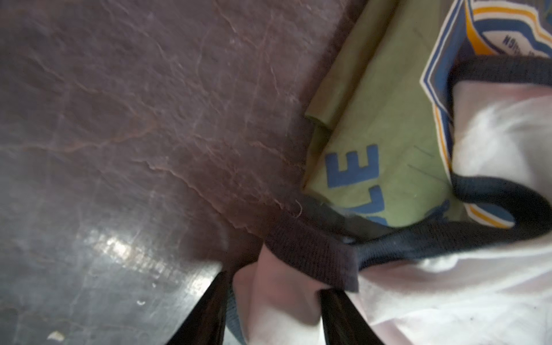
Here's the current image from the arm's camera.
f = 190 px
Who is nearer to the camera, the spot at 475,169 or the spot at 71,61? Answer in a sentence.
The spot at 71,61 is nearer.

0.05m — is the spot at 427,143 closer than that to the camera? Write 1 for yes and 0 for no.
0

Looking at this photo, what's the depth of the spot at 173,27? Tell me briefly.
Maybe 0.084m.

